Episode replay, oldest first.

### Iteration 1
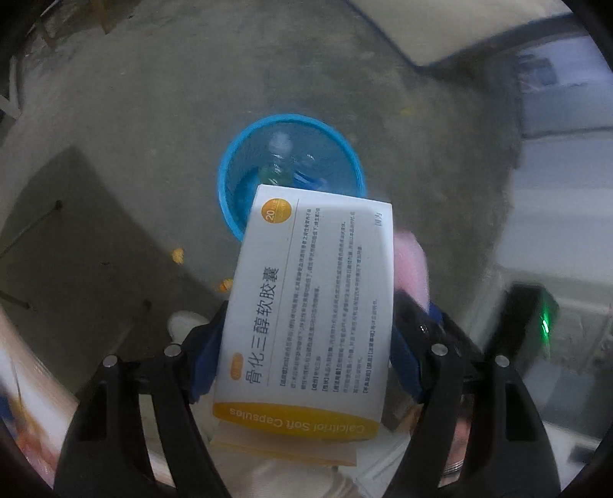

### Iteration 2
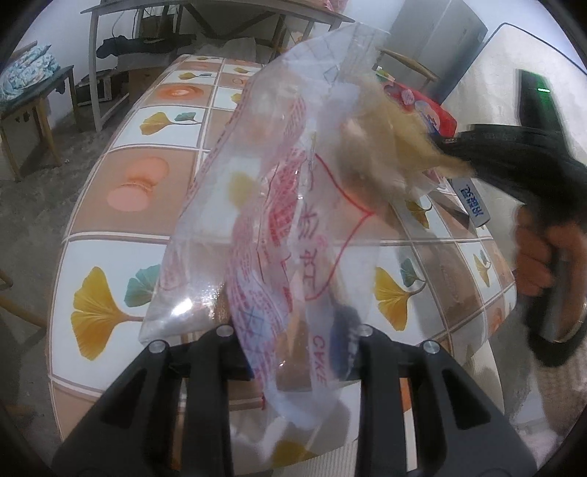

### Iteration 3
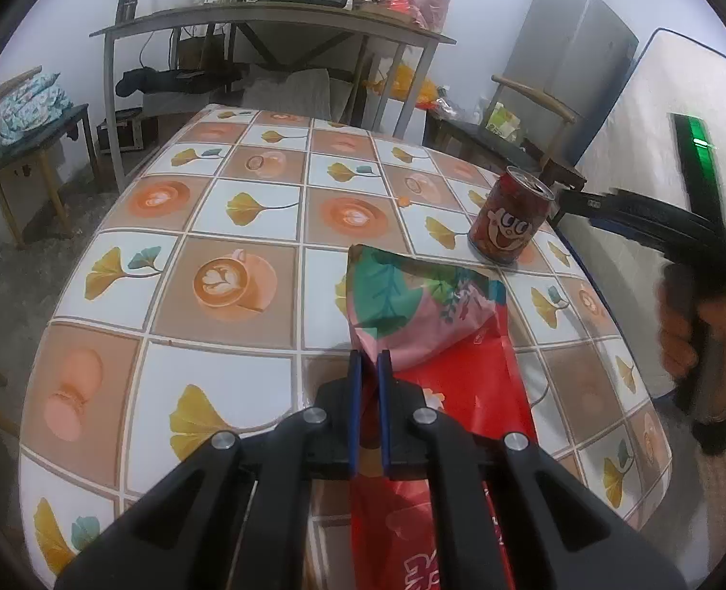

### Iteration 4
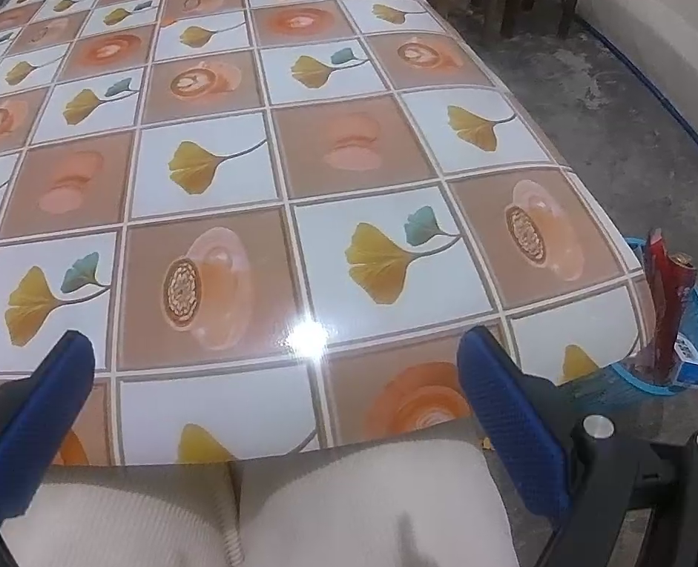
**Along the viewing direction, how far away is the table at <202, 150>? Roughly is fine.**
11 inches

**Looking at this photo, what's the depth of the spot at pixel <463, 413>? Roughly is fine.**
8 inches

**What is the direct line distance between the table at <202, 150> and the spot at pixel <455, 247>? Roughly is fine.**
7 inches

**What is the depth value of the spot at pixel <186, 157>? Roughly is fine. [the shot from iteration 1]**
19 inches

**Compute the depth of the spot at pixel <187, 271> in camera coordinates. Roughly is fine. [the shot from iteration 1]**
20 inches

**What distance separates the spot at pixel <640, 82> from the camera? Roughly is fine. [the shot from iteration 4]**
50 inches

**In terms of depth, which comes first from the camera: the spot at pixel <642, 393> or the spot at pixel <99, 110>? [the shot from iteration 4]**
The spot at pixel <99, 110>

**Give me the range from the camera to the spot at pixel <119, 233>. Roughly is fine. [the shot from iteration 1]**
17 inches

